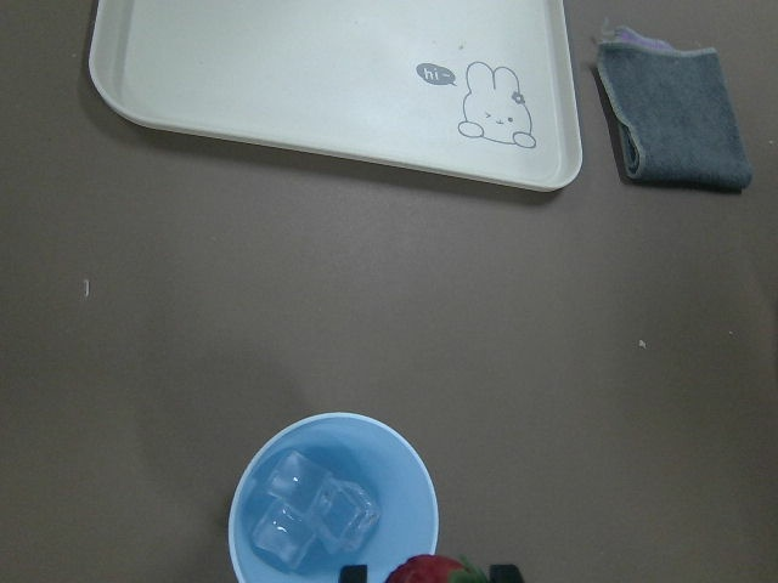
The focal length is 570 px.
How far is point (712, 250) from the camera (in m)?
0.42
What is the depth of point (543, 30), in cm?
42.7
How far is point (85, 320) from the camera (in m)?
0.27
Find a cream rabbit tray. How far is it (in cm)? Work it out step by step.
Position in the image: (455, 88)
Edge pixels: (102, 95), (574, 95)
Apparent span = 574 − 102 = 472 px
Real span ≈ 31.0 cm
Depth = focal length × real span ÷ apparent span = 570 × 31.0 ÷ 472 = 37.4 cm
